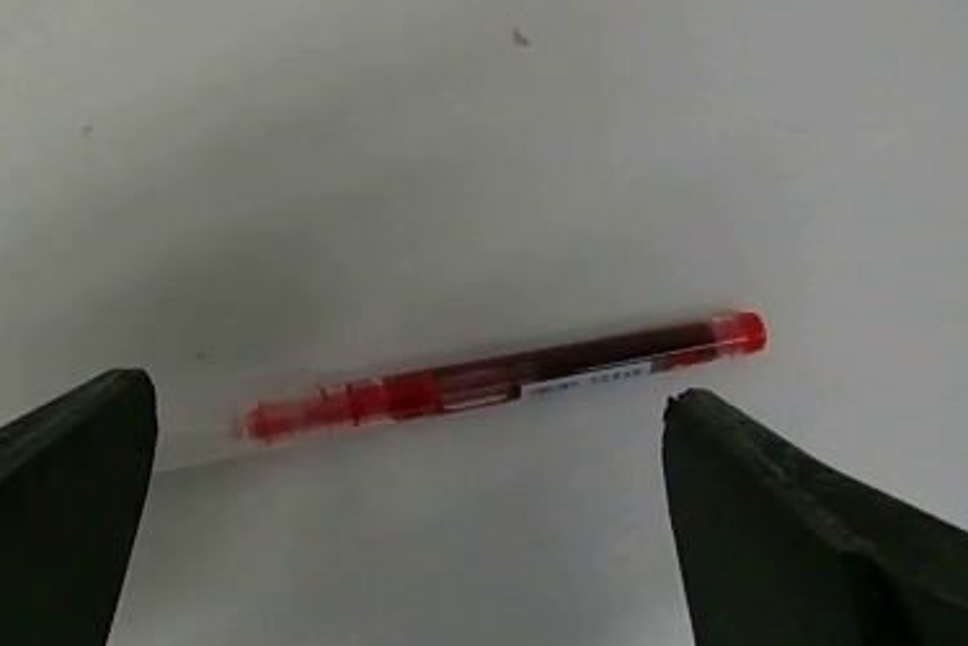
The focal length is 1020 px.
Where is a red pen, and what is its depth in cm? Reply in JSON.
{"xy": [551, 370], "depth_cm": 21.1}
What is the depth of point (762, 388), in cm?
22.9
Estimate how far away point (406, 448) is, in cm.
20.8
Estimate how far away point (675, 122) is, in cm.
23.0
